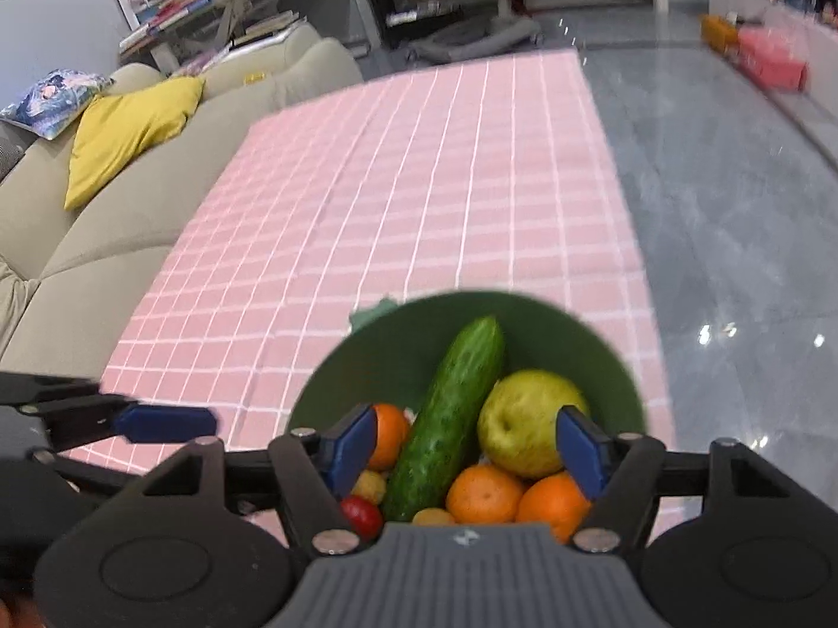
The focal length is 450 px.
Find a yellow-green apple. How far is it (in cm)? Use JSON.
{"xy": [522, 422], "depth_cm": 22.3}
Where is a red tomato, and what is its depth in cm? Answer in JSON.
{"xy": [362, 512], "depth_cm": 22.7}
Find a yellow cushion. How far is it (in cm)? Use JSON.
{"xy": [125, 129], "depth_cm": 87.2}
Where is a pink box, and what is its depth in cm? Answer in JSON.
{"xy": [771, 58], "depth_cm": 116.5}
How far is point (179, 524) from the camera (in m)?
0.052
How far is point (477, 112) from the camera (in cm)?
58.6
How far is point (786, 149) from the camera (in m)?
1.023
